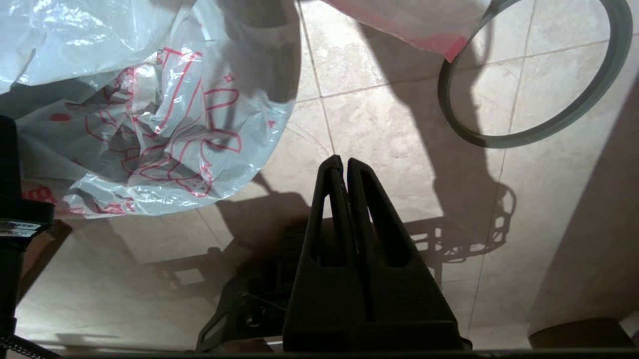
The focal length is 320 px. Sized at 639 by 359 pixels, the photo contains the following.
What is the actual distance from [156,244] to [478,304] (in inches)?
35.27

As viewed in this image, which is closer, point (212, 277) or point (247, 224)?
point (247, 224)

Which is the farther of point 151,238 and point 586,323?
point 586,323

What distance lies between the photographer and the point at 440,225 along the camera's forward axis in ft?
2.345

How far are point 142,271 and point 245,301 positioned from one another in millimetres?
452

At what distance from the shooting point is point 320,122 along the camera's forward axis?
21.13 inches

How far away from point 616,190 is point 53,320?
59.74 inches

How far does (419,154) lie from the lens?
58.3 centimetres

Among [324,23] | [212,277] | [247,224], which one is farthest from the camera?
[212,277]

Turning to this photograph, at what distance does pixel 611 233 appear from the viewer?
2.419ft

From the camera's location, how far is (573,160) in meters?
0.596

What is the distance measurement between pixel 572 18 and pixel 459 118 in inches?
7.49

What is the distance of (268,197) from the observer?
65.1cm

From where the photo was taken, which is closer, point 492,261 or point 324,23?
point 324,23

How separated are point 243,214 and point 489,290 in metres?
0.711

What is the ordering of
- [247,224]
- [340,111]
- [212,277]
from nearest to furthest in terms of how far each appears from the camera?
1. [340,111]
2. [247,224]
3. [212,277]

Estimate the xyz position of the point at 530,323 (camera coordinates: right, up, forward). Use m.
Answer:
(0.666, -0.454, 1.024)

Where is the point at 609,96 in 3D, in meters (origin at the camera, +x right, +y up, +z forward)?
(0.458, 0.135, 0.509)

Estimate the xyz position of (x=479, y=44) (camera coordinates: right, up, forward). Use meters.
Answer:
(0.223, 0.194, 0.453)

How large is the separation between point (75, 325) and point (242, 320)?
837 millimetres

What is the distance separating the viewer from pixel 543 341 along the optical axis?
1.047 metres

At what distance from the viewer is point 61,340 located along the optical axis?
1.077 meters

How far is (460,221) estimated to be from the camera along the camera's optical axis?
2.323 feet
